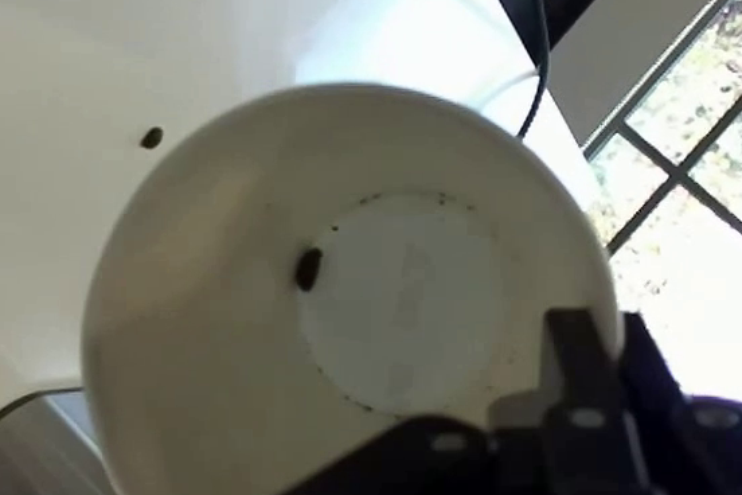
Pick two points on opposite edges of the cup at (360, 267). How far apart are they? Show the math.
True size ≈ 9.3 cm
Endpoints: (83, 379), (563, 186)
Size in pixels = √((563 − 83)² + (379 − 186)²) = 517 px
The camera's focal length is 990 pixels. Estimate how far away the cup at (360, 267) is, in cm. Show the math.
Distance from the camera = focal length × true size / size in pixels = 990 × 9.3 / 517 = 17.8 cm
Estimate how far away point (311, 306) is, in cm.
21.0
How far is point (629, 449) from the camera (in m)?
0.117
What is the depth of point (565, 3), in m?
3.800
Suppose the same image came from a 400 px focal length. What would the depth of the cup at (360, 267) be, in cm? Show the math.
Distance from the camera = focal length × true size / size in pixels = 400 × 9.3 / 517 = 7.2 cm
